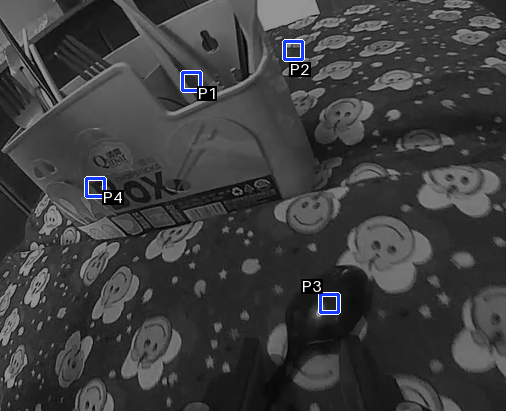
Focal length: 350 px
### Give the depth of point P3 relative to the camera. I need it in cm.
12.0

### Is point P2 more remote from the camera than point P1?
yep

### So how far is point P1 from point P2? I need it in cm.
18.0

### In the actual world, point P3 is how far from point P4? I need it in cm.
16.1

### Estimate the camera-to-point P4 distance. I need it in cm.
20.2

